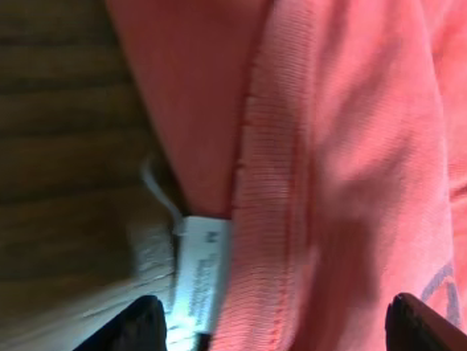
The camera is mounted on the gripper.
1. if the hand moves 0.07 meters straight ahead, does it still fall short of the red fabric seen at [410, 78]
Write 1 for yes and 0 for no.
0
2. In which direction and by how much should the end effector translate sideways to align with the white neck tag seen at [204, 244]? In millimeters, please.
left by 17
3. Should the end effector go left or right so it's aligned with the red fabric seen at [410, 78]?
right
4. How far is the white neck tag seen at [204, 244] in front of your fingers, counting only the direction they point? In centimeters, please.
1.8
